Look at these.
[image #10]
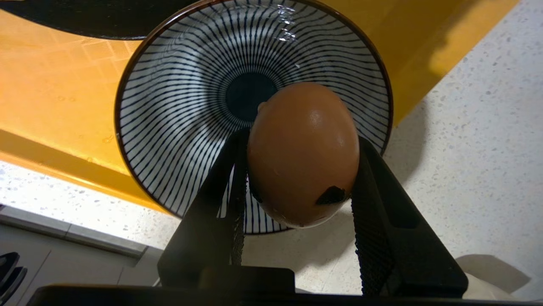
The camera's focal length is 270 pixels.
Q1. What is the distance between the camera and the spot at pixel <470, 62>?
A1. ~17.0 cm.

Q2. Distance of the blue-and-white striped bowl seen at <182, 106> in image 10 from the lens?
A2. ~14.2 cm.

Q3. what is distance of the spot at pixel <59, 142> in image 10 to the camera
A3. ~17.9 cm.

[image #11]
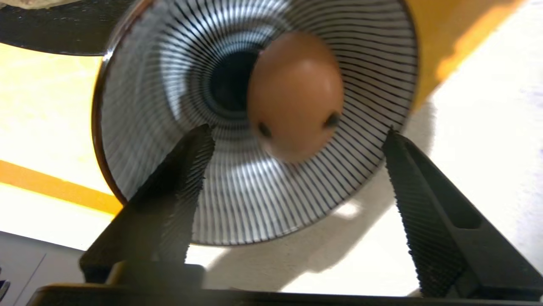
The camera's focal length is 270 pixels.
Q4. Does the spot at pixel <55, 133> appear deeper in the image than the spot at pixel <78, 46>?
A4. Yes.

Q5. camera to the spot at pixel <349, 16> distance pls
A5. ~11.9 cm.

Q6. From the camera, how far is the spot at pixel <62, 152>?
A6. ~16.7 cm.

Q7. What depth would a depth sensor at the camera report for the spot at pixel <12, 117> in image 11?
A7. ~14.8 cm.

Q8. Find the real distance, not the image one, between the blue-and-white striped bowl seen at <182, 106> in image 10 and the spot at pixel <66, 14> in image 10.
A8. ~6.0 cm.

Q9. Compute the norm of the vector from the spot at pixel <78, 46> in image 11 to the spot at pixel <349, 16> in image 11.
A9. ~11.7 cm.

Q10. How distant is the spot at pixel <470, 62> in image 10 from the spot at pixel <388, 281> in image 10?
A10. ~16.3 cm.

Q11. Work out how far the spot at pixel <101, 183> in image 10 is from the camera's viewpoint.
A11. ~18.8 cm.

